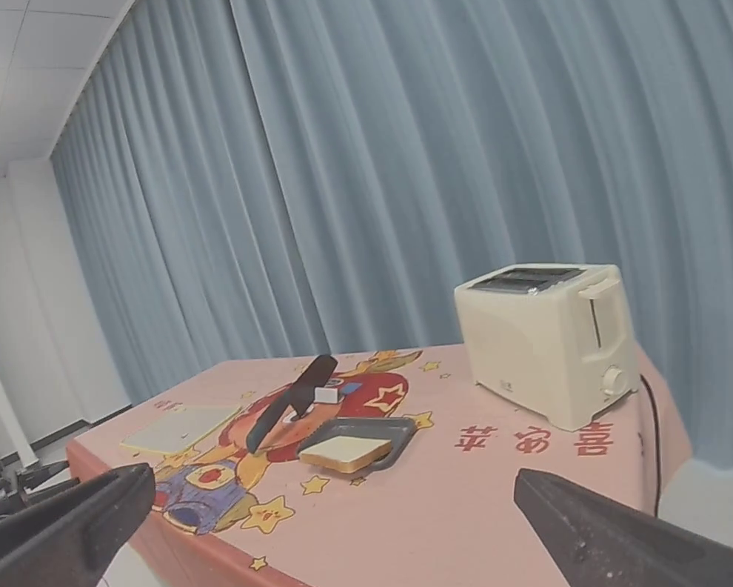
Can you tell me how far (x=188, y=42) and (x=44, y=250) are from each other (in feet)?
9.52

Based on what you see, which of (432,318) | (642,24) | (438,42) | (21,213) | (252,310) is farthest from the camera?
(21,213)

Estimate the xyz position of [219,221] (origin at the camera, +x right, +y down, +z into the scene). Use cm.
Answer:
(-74.4, -36.7, 184.4)

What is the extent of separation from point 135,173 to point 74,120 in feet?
4.23

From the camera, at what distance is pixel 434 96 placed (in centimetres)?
114.6

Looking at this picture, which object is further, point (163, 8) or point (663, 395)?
point (163, 8)

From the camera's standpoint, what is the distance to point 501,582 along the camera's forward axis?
25.4cm

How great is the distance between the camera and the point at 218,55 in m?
1.53

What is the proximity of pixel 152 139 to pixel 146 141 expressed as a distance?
81 mm

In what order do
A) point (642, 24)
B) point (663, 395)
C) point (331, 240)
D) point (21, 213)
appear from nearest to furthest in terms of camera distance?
point (663, 395) < point (642, 24) < point (331, 240) < point (21, 213)

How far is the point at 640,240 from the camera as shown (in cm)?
94.5

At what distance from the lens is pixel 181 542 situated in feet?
1.33

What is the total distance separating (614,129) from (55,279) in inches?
173.81

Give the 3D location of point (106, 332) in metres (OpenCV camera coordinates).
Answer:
(-2.570, 0.403, 3.319)

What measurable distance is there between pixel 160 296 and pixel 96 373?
70.79 inches

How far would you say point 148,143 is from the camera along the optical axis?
203.5cm

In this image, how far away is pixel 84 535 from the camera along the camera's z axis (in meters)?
0.06

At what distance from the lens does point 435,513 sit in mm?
354

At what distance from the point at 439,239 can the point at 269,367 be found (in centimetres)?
67.3

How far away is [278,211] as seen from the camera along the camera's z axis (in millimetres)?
1580

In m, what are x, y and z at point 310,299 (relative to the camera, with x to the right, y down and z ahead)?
(-0.241, 0.028, 1.650)

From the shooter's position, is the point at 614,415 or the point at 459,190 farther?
the point at 459,190

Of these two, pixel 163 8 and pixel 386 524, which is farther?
pixel 163 8
